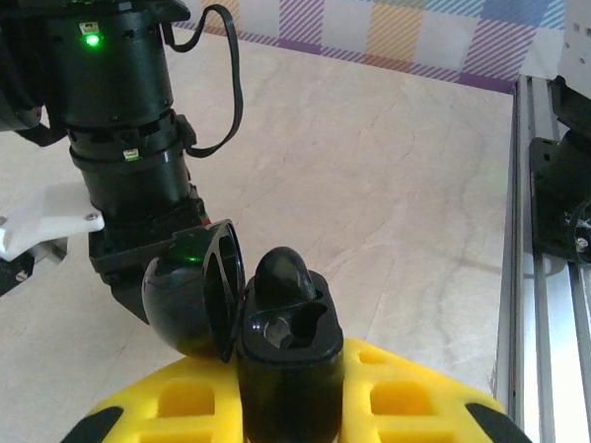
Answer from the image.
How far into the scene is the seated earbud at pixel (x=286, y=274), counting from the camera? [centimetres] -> 8.8cm
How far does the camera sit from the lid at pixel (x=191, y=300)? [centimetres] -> 6.6cm
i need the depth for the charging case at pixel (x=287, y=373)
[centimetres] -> 6.3cm
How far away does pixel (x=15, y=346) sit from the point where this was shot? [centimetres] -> 27.9cm
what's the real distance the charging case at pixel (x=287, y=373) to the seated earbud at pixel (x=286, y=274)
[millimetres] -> 28mm
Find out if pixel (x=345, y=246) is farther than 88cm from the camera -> No
